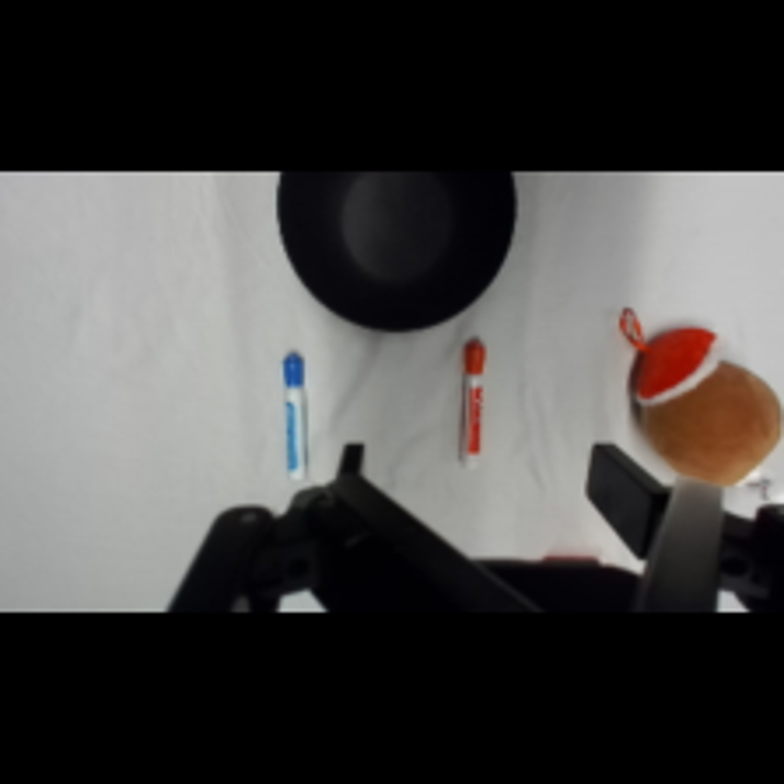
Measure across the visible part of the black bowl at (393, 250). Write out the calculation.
True size ≈ 16.7 cm
Edges: (288, 252), (505, 252)
Size in the image = 505 - 288 = 217 px
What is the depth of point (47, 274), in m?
0.38
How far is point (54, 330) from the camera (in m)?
0.39
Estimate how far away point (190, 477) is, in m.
0.43
